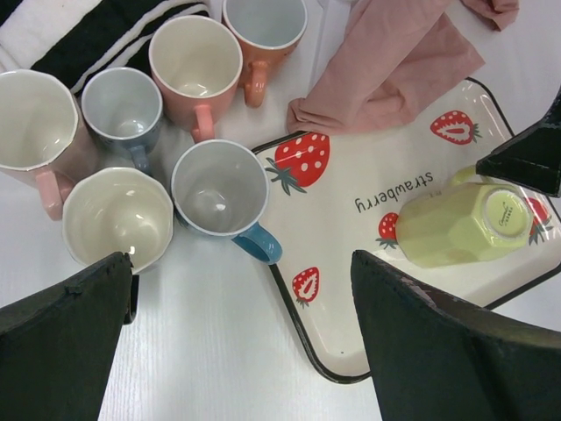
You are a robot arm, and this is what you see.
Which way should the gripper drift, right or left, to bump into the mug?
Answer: right
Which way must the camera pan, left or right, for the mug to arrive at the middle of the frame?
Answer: right
